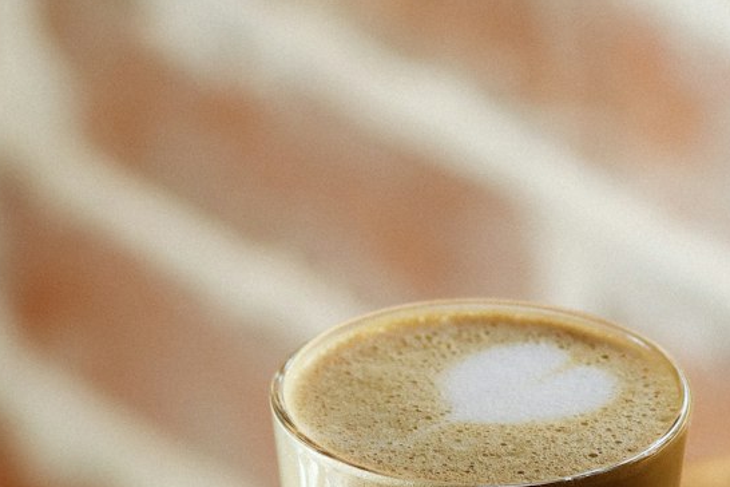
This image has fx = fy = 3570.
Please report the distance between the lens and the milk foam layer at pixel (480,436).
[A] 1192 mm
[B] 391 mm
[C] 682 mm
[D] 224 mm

[C]

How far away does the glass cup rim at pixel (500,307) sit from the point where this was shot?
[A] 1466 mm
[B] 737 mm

[B]

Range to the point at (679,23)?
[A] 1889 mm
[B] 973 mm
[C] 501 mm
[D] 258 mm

[B]

